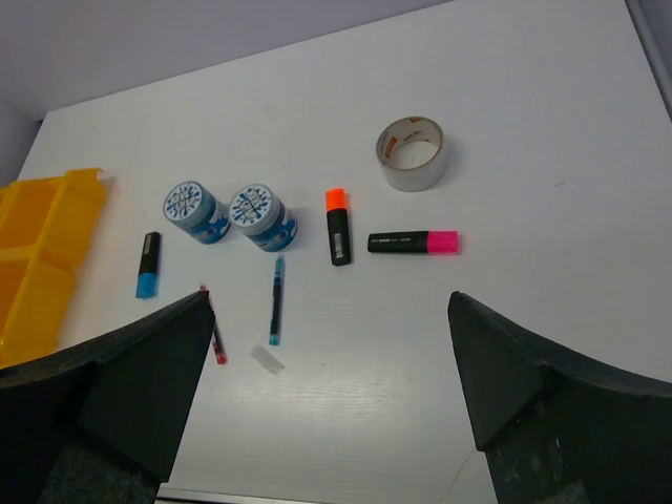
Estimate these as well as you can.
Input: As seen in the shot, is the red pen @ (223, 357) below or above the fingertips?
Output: The red pen @ (223, 357) appears below the fingertips in the shot.
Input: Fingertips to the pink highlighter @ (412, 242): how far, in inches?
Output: It measures 13.4 inches.
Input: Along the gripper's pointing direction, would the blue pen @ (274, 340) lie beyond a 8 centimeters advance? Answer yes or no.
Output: Yes
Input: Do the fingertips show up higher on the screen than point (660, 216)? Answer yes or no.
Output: No.
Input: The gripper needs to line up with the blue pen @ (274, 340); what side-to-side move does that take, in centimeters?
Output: Something like 8.0 centimeters left.
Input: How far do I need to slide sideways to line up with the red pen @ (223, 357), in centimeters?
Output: 14.6 centimeters left to line up with the red pen @ (223, 357).
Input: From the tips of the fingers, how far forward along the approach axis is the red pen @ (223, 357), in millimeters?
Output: 142 millimeters or so.
